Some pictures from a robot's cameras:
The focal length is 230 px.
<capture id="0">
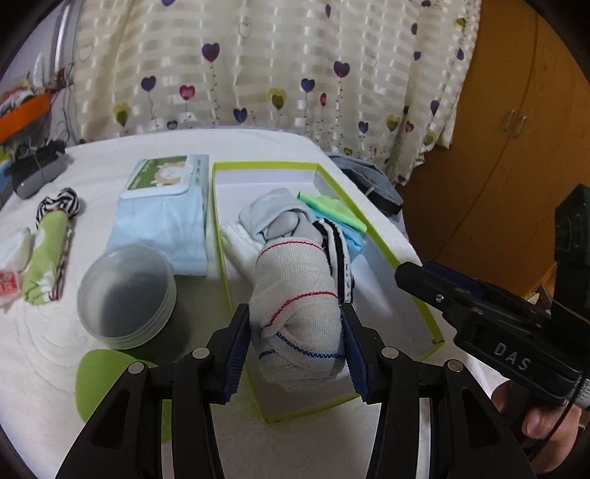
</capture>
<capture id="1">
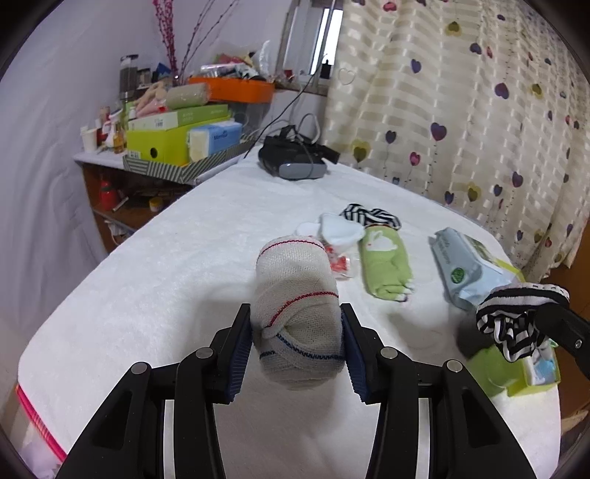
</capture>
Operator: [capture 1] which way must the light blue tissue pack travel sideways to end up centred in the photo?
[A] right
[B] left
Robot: B
